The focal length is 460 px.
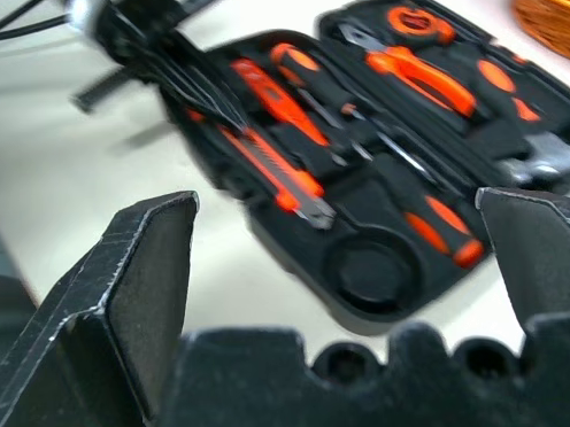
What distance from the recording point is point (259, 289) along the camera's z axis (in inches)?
10.04

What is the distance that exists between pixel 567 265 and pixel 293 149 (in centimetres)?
23.5

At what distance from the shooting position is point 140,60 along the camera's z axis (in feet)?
0.928

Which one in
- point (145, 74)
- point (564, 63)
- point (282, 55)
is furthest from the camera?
point (564, 63)

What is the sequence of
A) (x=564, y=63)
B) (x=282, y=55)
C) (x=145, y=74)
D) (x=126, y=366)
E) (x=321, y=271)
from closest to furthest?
(x=126, y=366), (x=321, y=271), (x=145, y=74), (x=282, y=55), (x=564, y=63)

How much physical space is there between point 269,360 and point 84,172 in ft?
0.915

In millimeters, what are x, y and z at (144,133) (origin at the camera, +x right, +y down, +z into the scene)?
(-97, -56, 318)

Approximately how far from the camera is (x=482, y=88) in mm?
342

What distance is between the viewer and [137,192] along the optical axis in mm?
289

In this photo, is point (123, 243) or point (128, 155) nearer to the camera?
point (123, 243)

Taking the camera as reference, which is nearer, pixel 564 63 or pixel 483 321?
pixel 483 321

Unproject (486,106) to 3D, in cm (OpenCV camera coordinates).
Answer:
(15.3, -8.2, 33.3)

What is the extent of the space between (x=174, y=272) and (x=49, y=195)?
9.18 inches

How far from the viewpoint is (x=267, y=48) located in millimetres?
358

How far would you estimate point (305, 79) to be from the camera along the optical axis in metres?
0.337

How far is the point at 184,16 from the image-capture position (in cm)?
28.2

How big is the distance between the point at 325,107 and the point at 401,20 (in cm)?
13.6

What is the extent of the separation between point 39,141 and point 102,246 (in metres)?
0.278

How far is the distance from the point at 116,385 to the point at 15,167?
0.910ft

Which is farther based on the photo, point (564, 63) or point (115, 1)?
point (564, 63)

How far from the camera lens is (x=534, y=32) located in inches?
16.94

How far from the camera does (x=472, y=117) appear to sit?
0.331 m

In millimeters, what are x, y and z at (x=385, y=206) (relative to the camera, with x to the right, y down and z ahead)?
(61, -5, 272)
